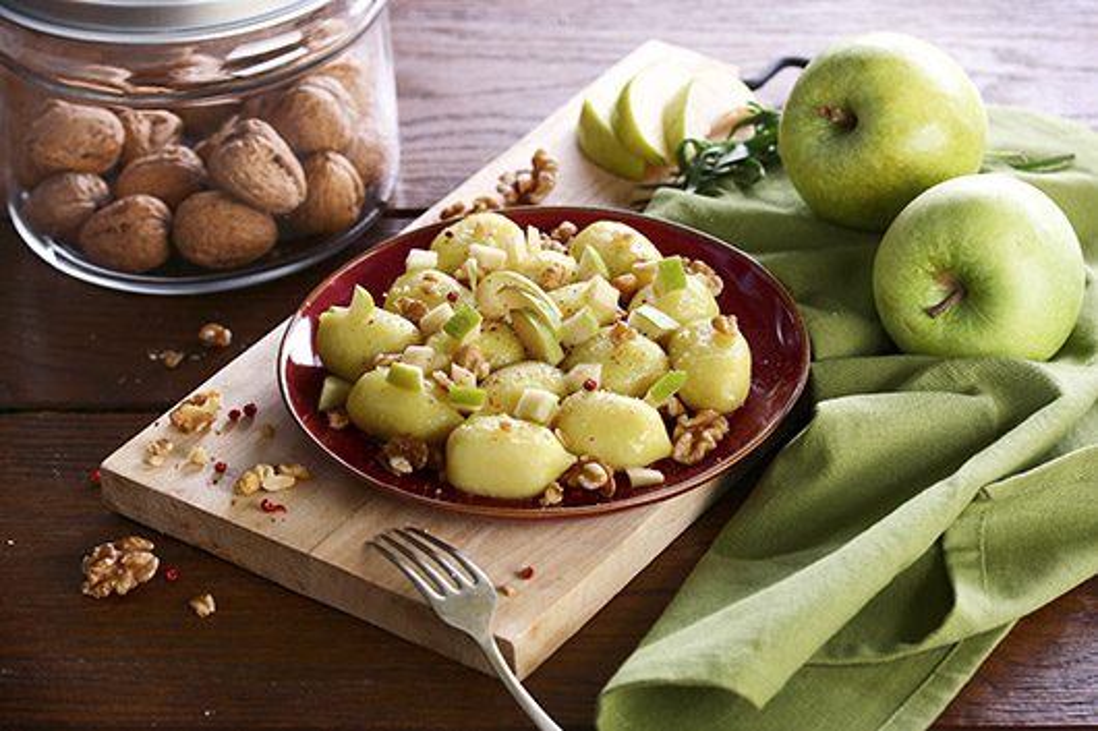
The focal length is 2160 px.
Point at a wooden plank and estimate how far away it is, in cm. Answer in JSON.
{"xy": [363, 514], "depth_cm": 76.1}
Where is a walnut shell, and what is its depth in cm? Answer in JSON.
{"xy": [222, 230], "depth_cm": 87.6}
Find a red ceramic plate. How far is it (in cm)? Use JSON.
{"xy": [427, 489], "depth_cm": 74.8}
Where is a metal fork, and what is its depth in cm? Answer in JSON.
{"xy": [456, 599], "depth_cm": 71.7}
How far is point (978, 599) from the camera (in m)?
0.723
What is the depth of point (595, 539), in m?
0.745
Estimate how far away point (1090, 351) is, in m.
0.819
